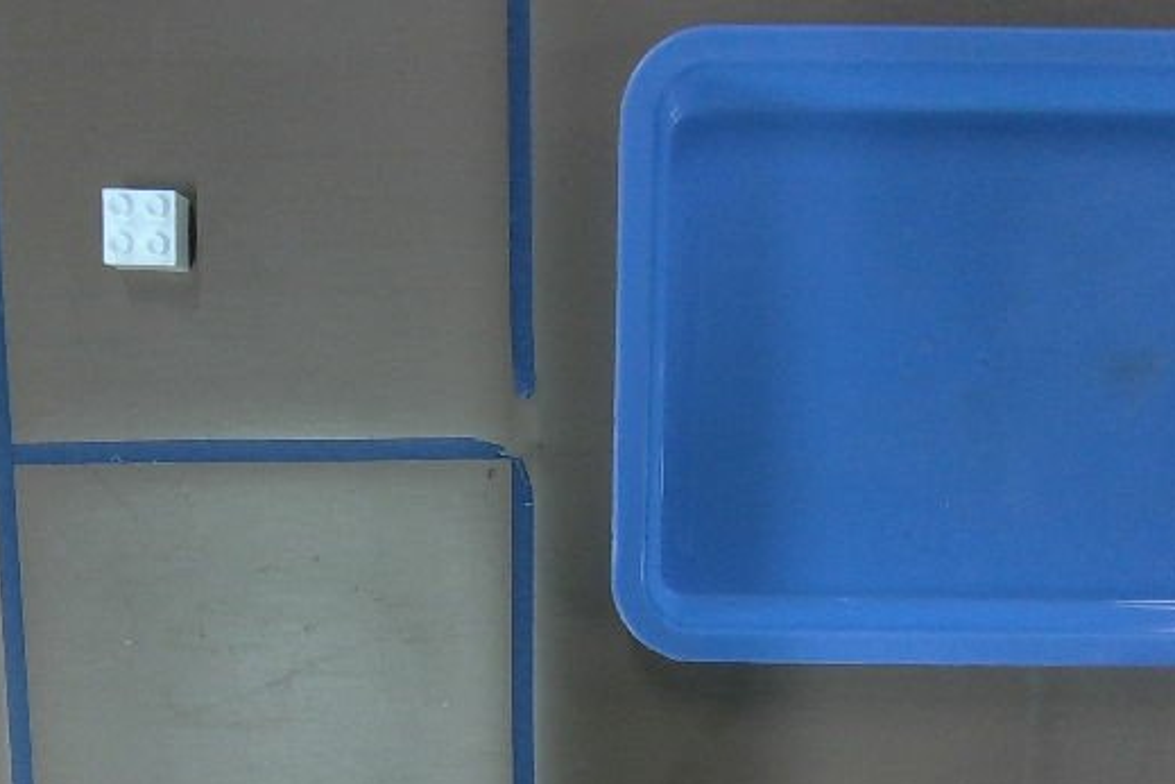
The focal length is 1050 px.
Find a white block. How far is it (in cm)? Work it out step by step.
Location: (146, 220)
Edge pixels: (103, 229), (189, 229)
Apparent span = 189 - 103 = 86 px
Real span ≈ 3.6 cm
Distance from the camera = focal length · real span / apparent span = 1050 · 3.6 / 86 = 44.0 cm
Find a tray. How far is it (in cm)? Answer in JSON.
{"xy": [920, 282], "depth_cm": 46.8}
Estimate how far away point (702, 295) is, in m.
0.471
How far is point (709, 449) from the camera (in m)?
0.479
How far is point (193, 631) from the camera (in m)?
0.495
